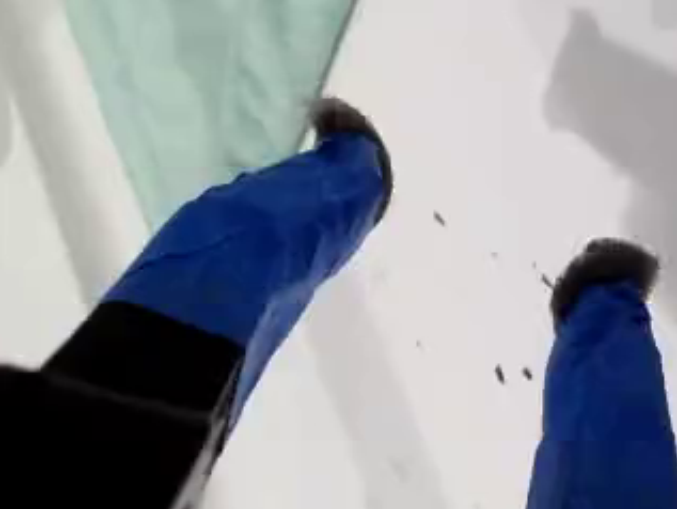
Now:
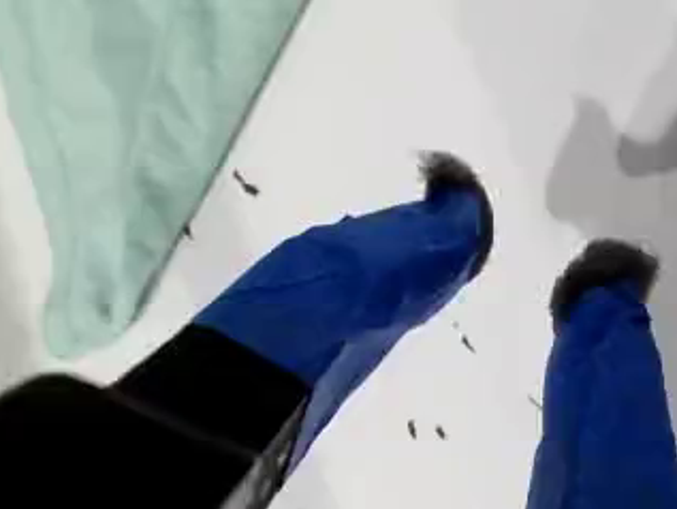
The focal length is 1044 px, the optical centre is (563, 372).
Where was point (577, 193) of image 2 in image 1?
[645, 109]
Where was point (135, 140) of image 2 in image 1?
[218, 115]
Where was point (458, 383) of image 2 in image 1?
[539, 320]
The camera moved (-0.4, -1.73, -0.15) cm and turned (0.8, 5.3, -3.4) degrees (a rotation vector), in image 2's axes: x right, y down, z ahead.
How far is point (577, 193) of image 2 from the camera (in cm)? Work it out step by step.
Same point in image 1: (645, 109)
Lens distortion: small
Corrected for the turn = (645, 109) rotated by (-0.8, -5.3, 3.4) degrees = (563, 128)
Shift in y = 128 - 193 = -65 px
Pixels from centre = 128 - 372 = -244 px
Depth = (focal length * move down - pixels from centre * move ahead) / shift = (1044 * (-1.73) - (-244) * (-0.15)) / (-65) = (-1806.12 - 36.6) / (-65) = -1842.72 / (-65) = 28.3 cm
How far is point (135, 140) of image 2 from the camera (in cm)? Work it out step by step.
Same point in image 1: (218, 115)
Lens distortion: small
Corrected for the turn = (218, 115) rotated by (-0.8, -5.3, 3.4) degrees = (125, 98)
Shift in y = 98 - 140 = -42 px
Pixels from centre = 98 - 372 = -274 px
Depth = (focal length * move down - pixels from centre * move ahead) / shift = (1044 * (-1.73) - (-274) * (-0.15)) / (-42) = (-1806.12 - 41.1) / (-42) = -1847.22 / (-42) = 44.0 cm
